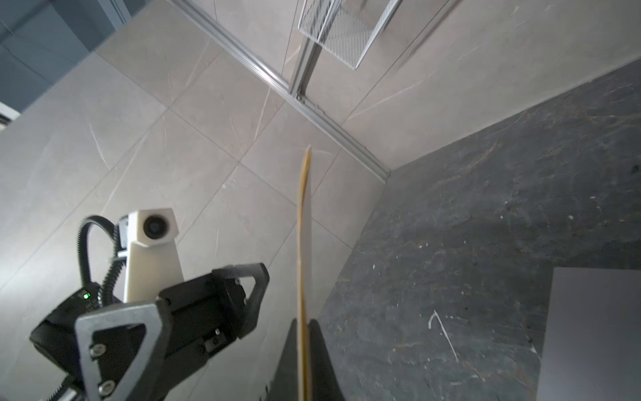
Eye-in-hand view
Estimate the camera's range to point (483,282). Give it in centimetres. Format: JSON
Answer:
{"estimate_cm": 28.8}
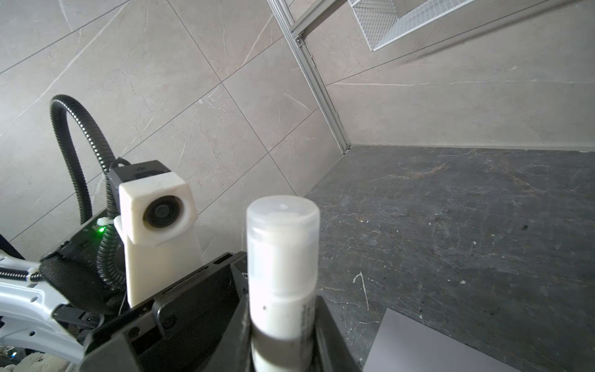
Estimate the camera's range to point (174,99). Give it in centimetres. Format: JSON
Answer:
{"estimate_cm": 59.9}
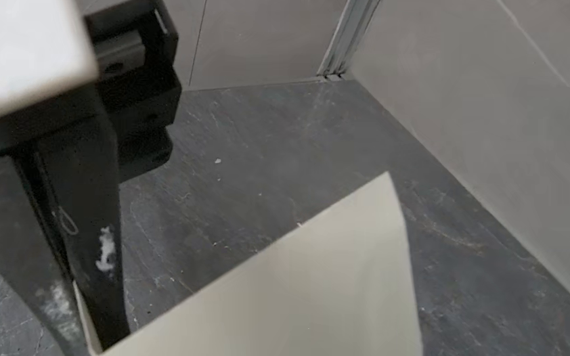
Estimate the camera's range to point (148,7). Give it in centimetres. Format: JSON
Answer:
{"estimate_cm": 13.5}
